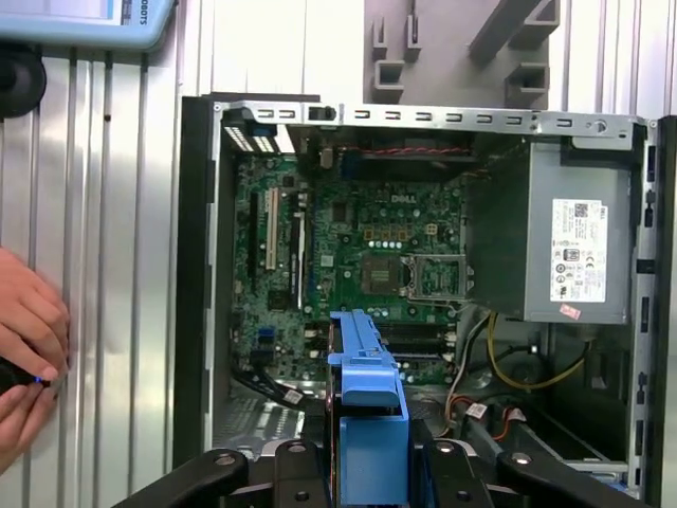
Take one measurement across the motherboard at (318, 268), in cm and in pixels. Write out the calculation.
Physical size ≈ 24.7 cm
Edges: (235, 266), (466, 273)
Apparent size = √((466 - 235)² + (273 - 266)²) = 231 px
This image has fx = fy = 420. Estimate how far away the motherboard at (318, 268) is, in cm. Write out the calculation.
Distance from the camera = focal length × physical size / apparent size = 420 × 24.7 / 231 = 44.9 cm
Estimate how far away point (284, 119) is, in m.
0.30
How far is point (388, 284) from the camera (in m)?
0.46
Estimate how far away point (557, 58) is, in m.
0.48
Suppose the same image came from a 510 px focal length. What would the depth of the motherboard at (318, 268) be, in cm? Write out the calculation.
Distance from the camera = focal length × physical size / apparent size = 510 × 24.7 / 231 = 54.5 cm
